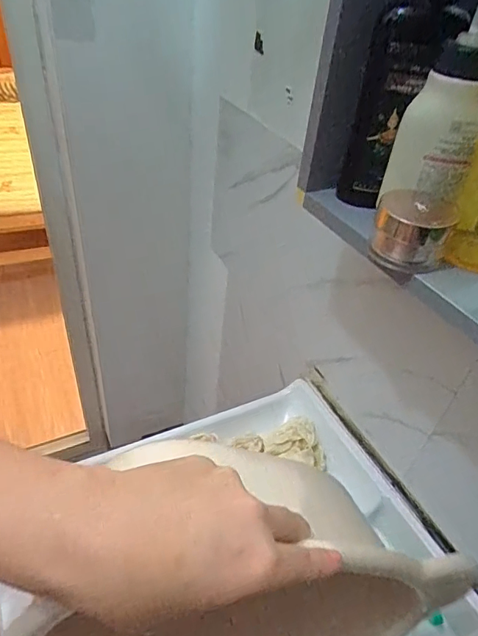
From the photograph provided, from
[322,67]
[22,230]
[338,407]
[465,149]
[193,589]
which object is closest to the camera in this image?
[193,589]

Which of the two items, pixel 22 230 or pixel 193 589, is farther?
pixel 22 230

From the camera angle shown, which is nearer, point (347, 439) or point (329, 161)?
point (329, 161)

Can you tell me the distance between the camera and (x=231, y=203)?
83.8 cm

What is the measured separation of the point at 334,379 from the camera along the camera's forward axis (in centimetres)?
66.3

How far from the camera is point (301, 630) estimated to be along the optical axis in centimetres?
44.9

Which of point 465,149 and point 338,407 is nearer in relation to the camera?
point 465,149

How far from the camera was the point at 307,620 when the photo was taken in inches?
17.71

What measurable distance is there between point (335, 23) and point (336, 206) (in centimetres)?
16.4

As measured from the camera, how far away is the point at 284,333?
106.2cm

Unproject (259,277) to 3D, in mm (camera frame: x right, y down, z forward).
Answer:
(45, -88, 966)

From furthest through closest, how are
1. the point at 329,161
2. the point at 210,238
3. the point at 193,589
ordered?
the point at 210,238
the point at 329,161
the point at 193,589

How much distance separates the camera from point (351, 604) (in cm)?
44.4

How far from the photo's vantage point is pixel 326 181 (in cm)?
45.5

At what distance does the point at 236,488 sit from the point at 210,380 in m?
0.889

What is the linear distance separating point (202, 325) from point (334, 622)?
26.77 inches

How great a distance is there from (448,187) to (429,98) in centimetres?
7.0

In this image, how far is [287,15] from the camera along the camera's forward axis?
761 mm

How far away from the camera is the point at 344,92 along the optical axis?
1.305 feet

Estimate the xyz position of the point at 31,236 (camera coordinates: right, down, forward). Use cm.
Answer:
(-107.5, -42.4, 233.3)

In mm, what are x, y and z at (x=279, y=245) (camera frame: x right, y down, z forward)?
(83, -147, 912)

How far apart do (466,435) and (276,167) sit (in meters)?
0.465

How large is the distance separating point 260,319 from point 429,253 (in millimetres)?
693
